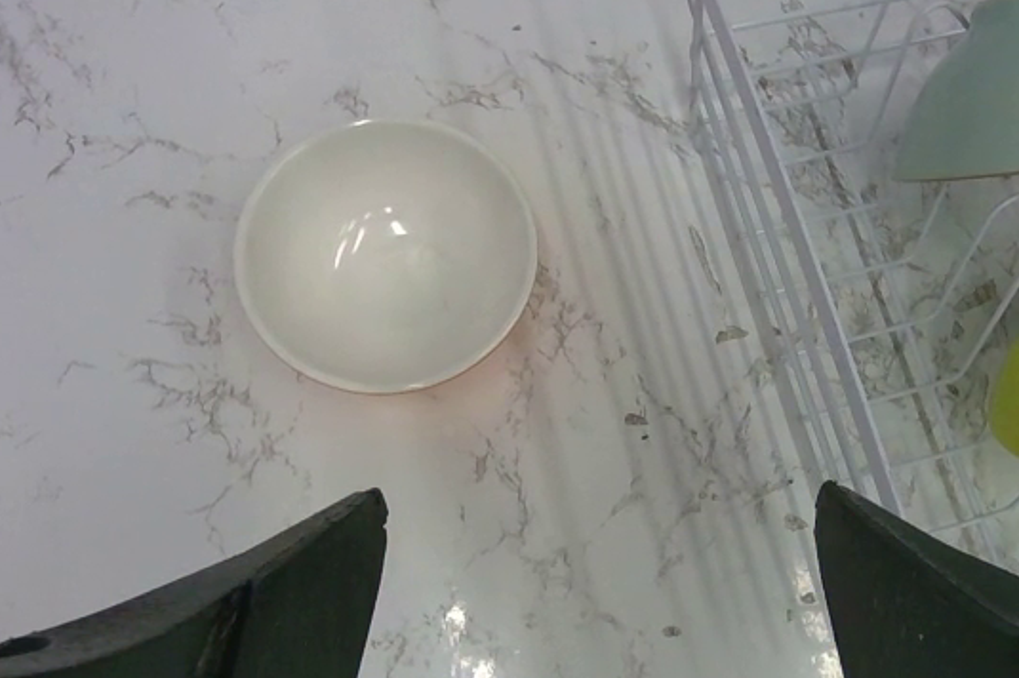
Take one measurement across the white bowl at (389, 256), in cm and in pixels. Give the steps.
Actual size ≈ 11.7 cm
Opposite edges: (233, 257), (536, 257)
Size in pixels = 536 − 233 = 303 px
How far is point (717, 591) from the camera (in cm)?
32.9
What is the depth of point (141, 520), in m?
0.317
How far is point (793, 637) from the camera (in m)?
0.327
